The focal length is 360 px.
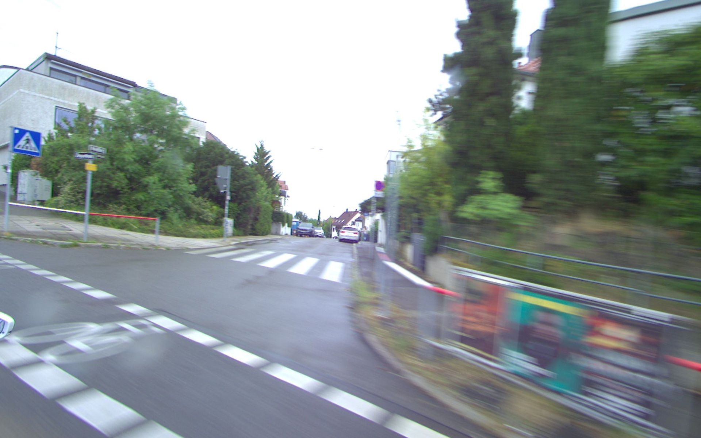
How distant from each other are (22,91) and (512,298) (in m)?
30.0

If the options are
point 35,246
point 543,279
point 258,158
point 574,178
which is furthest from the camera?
point 258,158

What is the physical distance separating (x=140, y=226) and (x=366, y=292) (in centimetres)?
1266

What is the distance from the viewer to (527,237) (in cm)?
659

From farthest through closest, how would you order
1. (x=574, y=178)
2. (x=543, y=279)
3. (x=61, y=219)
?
(x=61, y=219) > (x=574, y=178) > (x=543, y=279)

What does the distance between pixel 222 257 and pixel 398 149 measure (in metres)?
8.37

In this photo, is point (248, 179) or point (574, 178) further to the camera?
point (248, 179)

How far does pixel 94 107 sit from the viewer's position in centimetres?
2505

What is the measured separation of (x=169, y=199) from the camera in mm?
17581

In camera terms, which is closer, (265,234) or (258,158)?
(265,234)

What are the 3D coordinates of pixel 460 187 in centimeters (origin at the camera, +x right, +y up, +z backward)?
(230, 84, -767)

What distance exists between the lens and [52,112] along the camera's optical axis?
23265mm

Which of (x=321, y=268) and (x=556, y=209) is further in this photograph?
(x=321, y=268)

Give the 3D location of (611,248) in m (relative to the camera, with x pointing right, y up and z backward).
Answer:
(3.87, -0.28, -5.38)

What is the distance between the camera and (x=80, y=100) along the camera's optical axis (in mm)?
24430

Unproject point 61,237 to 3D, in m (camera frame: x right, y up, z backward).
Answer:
(-9.40, -0.28, -11.66)

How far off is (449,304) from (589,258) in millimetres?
2455

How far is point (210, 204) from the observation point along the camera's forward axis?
23.4m

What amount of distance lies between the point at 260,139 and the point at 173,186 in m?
29.8

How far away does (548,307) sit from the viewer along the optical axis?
10.6 ft

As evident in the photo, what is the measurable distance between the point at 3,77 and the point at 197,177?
18101mm

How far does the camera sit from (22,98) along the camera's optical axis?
22.1 m

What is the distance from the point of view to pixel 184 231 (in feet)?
57.0
